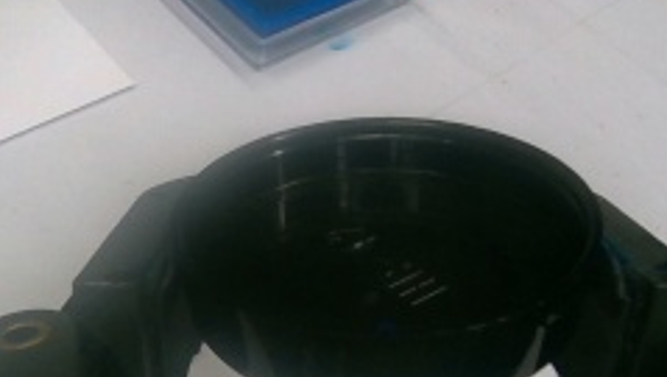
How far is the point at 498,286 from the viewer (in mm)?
99

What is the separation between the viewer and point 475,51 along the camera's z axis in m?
0.254

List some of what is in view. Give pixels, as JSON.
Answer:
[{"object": "round black cap", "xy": [383, 277]}]

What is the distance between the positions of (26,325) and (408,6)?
225 mm

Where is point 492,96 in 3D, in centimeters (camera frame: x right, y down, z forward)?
(6.2, -3.6, 23.9)

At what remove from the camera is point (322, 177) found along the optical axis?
119 mm

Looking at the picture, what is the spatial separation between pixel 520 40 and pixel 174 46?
14.8 cm

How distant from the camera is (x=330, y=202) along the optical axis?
0.116 meters

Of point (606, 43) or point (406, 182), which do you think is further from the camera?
point (606, 43)

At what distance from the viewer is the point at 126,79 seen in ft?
0.658

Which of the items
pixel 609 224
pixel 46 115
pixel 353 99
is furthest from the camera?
pixel 353 99

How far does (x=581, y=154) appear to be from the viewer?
23.1cm

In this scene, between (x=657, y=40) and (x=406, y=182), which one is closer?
(x=406, y=182)

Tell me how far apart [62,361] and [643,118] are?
0.251 m

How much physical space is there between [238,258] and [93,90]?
11.8 centimetres

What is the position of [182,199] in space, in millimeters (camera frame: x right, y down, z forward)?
(-24, 2, 95)

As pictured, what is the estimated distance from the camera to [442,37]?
25.5cm

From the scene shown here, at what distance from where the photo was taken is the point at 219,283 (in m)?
0.083
